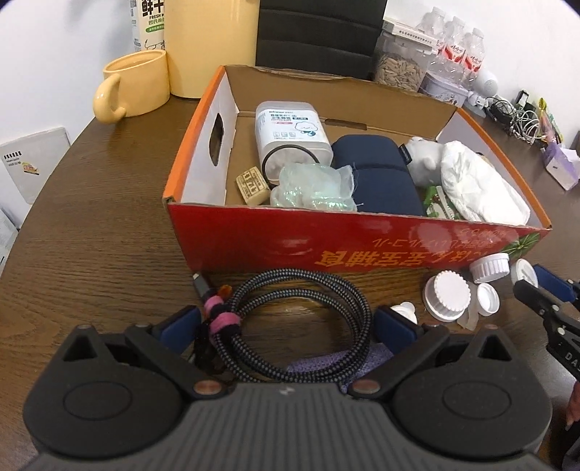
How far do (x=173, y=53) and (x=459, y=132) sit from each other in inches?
16.38

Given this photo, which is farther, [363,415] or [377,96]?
[377,96]

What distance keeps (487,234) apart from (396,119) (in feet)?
0.761

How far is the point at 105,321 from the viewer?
0.153 meters

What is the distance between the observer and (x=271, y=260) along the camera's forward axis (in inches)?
6.84

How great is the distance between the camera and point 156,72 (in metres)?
0.282

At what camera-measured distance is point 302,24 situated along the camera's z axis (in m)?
0.367

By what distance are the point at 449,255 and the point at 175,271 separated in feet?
0.685

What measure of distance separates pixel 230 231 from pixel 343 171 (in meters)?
0.085

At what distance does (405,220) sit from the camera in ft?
0.471

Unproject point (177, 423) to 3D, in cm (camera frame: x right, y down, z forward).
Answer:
(-2.3, 3.8, 4.4)

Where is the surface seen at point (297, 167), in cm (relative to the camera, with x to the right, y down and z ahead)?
(0.6, -5.1, 18.1)

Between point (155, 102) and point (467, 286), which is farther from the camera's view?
point (155, 102)

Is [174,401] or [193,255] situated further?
[193,255]

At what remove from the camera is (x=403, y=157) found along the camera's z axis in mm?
239

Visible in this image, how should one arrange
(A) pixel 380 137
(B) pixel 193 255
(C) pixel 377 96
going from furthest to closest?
1. (C) pixel 377 96
2. (A) pixel 380 137
3. (B) pixel 193 255

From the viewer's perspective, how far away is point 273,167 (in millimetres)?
232

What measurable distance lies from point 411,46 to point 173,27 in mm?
409

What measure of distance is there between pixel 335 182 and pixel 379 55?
438 mm

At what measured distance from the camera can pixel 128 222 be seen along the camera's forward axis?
20.5cm

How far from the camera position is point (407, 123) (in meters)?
0.330

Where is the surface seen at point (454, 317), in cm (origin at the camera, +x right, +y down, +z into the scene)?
(12.9, 5.9, 17.7)

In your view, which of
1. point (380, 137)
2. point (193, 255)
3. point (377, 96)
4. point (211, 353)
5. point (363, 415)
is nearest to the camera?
point (363, 415)
